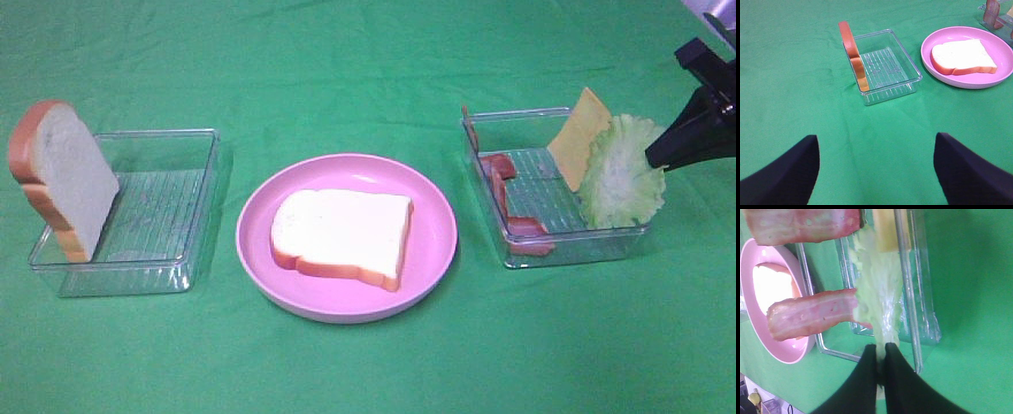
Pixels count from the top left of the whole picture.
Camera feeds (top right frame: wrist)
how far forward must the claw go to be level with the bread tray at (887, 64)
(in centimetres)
Approximately 41.8 cm.

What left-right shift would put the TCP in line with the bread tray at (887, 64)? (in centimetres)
Right by 3.5 cm.

